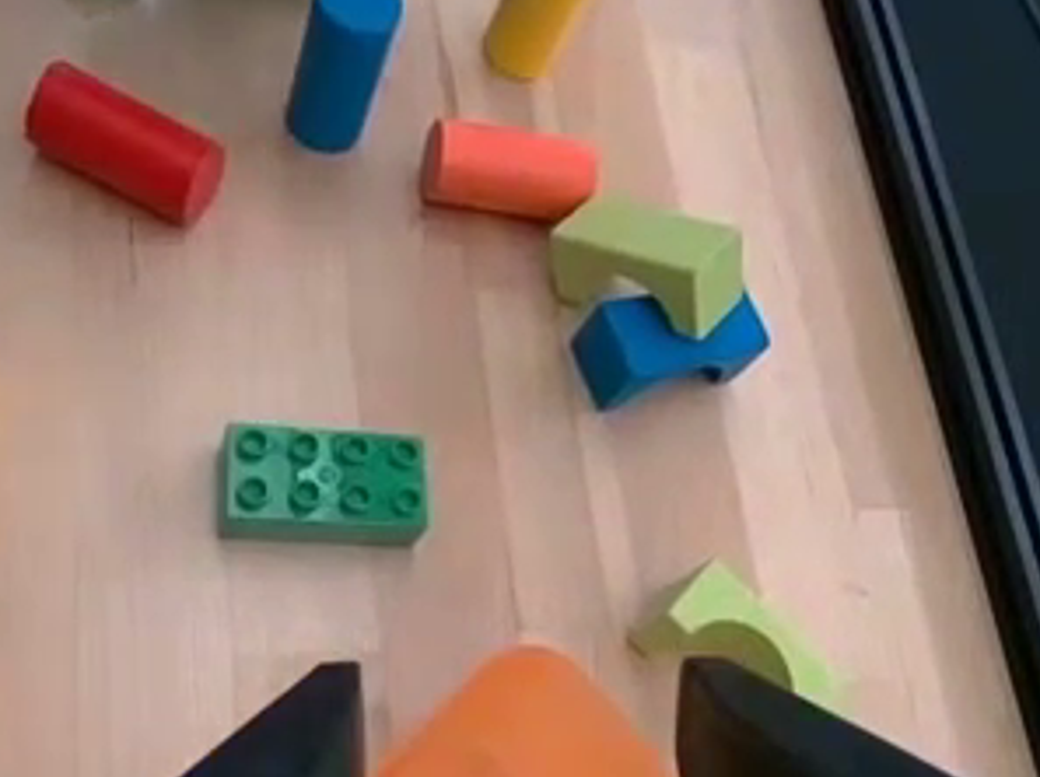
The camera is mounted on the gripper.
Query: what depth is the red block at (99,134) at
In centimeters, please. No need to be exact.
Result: 37 cm
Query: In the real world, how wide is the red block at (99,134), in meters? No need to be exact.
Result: 0.03 m
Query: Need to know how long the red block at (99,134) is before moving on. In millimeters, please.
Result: 64 mm
